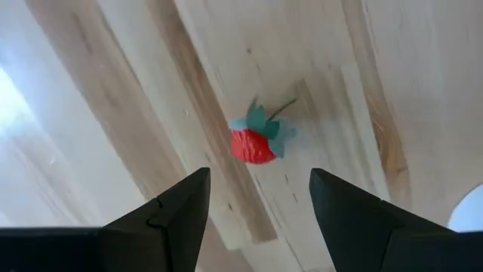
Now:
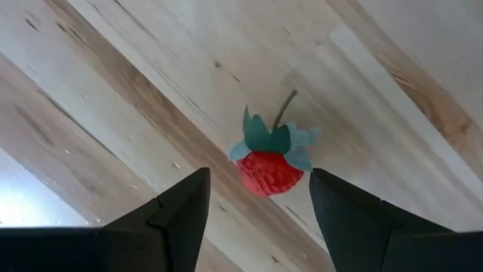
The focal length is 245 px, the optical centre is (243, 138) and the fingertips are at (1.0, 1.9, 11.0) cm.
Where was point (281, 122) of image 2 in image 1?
[276, 117]
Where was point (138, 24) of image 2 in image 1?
out of view
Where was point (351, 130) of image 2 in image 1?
[324, 141]
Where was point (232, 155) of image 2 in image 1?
[232, 124]
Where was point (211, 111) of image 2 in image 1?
[229, 85]
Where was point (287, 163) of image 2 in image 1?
[268, 147]
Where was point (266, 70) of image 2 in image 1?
[283, 71]
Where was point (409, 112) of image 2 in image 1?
[369, 144]
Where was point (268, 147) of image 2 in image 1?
[260, 131]
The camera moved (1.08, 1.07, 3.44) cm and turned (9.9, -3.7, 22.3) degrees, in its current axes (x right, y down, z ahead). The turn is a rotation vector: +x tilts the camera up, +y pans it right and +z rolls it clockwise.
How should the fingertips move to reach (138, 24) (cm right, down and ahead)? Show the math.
Match in image 1: out of view, so can't triangulate
Estimated depth ≈ 12.2 cm
Right of the camera = (x − centre x) × depth ÷ focal length = (138 − 243) × 12.2 ÷ 245 = -5.2 cm
Down from the camera = (y − centre y) × depth ÷ focal length = (24 − 138) × 12.2 ÷ 245 = -5.7 cm
From the fingertips = (right, down, depth) − fingertips = (-5.2, -5.7, 12.2) − (1.0, 1.9, 11.0) = (-6.2, -7.6, 1.2) cm
Between the fingers? no
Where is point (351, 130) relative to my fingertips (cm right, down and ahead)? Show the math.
Match in image 1: (324, 141)
Lens distortion: small
Without the rotation = (324, 141) rotated by (-9.9, 3.7, -22.3) degrees = (345, 148)
Shift in y = 148 − 130 = 18 px
Pixels from centre = 148 − 138 = 10 px
Depth = (focal length × move down − pixels from centre × move ahead) ÷ shift = (245 × 1.07 − 10 × 3.44) ÷ 18 = (262.15 − 34.4) ÷ 18 = 227.75 ÷ 18 = 12.7 cm
Right of the camera = (x − centre x) × depth ÷ focal length = (351 − 243) × 12.7 ÷ 245 = 5.6 cm
Down from the camera = (y − centre y) × depth ÷ focal length = (130 − 138) × 12.7 ÷ 245 = -0.4 cm
From the fingertips = (right, down, depth) − fingertips = (5.6, -0.4, 12.7) − (1.0, 1.9, 11.0) = (4.6, -2.3, 1.7) cm
Between the fingers? no
